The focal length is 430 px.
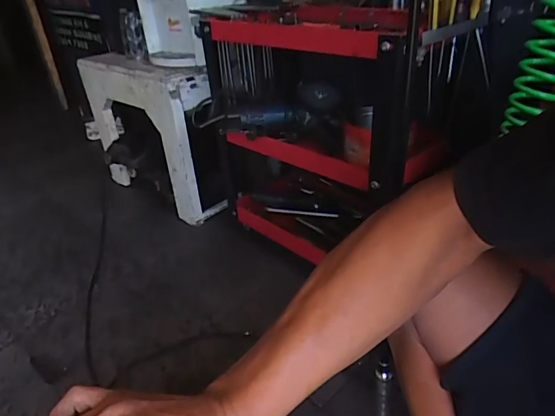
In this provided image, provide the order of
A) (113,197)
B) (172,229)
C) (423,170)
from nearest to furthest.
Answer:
(423,170), (172,229), (113,197)

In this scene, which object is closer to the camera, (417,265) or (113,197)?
(417,265)

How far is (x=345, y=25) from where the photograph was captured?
0.873 meters

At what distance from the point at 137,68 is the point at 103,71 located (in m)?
0.134

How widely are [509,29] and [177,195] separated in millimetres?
871

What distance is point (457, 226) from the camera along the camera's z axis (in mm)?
327

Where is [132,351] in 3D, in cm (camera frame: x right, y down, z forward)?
(-29.1, 28.9, 87.0)

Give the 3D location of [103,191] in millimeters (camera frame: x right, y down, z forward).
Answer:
(-582, -55, 1447)

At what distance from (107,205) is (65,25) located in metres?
1.455

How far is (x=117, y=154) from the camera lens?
1.310 m

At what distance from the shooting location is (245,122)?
3.049ft

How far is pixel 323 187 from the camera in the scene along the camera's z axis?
43.22 inches

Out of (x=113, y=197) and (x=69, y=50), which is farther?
(x=69, y=50)

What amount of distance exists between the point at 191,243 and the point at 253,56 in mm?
515

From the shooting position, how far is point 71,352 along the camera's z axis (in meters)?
0.874

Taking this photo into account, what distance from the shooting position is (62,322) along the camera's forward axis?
0.948 m

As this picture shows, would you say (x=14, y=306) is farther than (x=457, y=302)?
Yes

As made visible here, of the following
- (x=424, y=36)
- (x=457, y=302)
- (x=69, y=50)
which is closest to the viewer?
(x=457, y=302)

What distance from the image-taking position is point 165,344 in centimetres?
87.7

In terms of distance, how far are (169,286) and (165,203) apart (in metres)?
0.372

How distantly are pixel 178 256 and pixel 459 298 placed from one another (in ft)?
2.818

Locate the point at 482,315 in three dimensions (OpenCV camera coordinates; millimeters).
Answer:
(179, 94, 377)

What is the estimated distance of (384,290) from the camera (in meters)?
0.320
